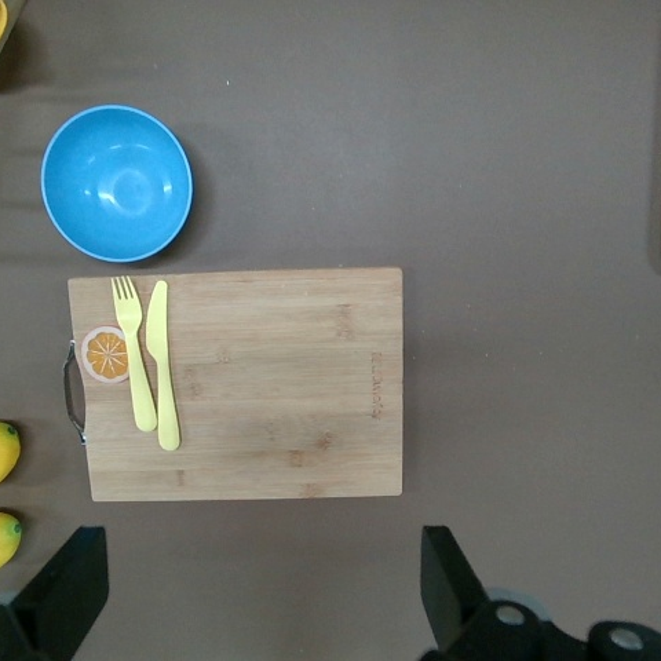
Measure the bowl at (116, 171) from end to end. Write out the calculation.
Real span ~ 13.4 cm
Endpoints: (117, 105), (117, 260)
Span in the image = 260 - 105 = 155 px
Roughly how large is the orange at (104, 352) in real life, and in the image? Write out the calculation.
Real span ~ 5.6 cm
Endpoints: (104, 327), (104, 382)
Span in the image = 382 - 327 = 55 px
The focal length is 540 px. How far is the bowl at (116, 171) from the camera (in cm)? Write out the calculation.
Depth = focal length * real span / span in the image = 540 * 13.4 / 155 = 46.7 cm
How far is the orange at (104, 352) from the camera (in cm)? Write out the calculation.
Depth = focal length * real span / span in the image = 540 * 5.6 / 55 = 55.0 cm
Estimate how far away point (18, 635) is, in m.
0.101
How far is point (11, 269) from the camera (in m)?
0.535
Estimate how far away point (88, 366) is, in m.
0.536
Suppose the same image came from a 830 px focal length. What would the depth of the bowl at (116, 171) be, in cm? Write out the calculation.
Depth = focal length * real span / span in the image = 830 * 13.4 / 155 = 71.8 cm
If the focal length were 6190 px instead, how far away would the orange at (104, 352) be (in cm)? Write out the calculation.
Depth = focal length * real span / span in the image = 6190 * 5.6 / 55 = 630.3 cm
